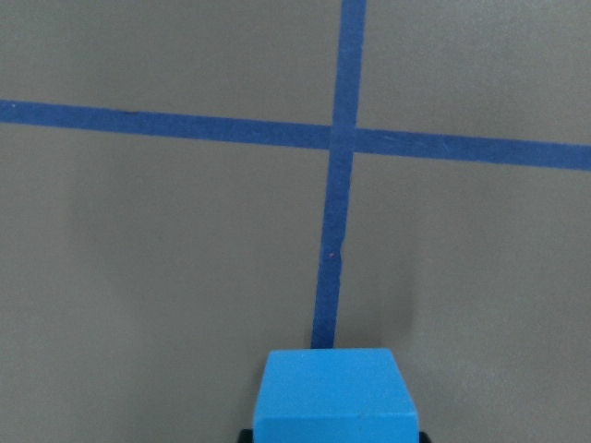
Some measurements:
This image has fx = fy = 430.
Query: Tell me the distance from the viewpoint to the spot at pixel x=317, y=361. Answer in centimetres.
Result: 15.6 cm.
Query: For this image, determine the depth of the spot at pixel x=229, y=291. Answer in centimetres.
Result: 18.6 cm.
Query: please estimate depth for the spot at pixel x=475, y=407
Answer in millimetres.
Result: 180 mm.
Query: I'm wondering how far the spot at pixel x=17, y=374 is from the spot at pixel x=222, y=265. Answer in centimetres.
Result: 11.1 cm.
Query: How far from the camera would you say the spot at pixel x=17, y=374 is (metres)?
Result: 0.197 m.
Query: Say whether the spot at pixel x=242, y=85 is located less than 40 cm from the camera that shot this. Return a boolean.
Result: True
